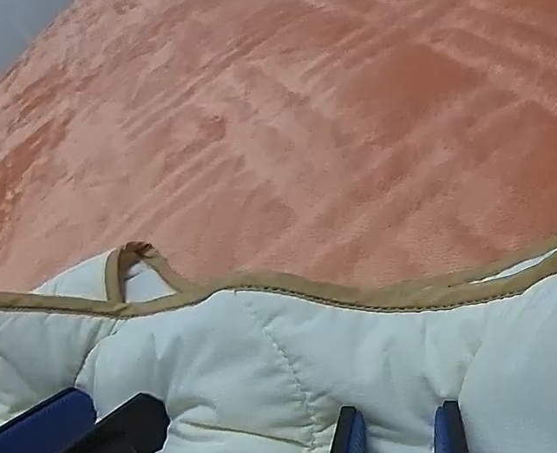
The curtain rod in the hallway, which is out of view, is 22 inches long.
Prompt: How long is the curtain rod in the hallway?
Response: The curtain rod in the hallway is 22 inches long.

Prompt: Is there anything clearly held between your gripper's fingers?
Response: No object is clearly gripped, though your fingers are over or close to the white quilted fabric.

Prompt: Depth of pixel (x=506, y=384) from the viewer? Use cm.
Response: Approx. 9.2 cm

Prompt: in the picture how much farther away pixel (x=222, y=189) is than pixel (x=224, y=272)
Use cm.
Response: Approx. 3.3 cm

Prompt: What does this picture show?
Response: It shows a white quilted padded item with brown trim lying on a soft orange-pink fabric surface, with dark blue and black gripper parts at the bottom edge.

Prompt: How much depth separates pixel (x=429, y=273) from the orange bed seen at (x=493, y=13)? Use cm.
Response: Approx. 7.4 cm

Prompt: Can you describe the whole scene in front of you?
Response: A plush orange-pink fabric surface fills the upper part of your view, with a small grey-blue area in the top left corner. In front of it lies a puffy white quilted item edged with brown trim, which forms a small raised fold on the left. Blue and black parts of your gripper reach in from the bottom.

